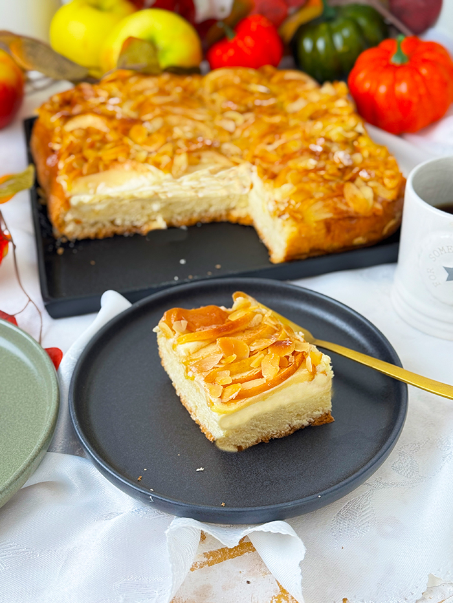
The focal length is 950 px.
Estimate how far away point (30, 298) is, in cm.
63.9
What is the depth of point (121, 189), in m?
0.692
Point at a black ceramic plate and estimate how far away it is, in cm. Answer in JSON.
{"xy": [162, 258], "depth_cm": 68.5}
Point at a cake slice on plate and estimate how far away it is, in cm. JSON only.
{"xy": [243, 373], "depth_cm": 53.2}
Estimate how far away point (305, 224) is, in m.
0.654
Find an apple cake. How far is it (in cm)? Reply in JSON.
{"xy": [217, 159], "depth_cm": 70.6}
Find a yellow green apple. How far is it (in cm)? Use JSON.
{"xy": [156, 33], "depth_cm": 81.1}
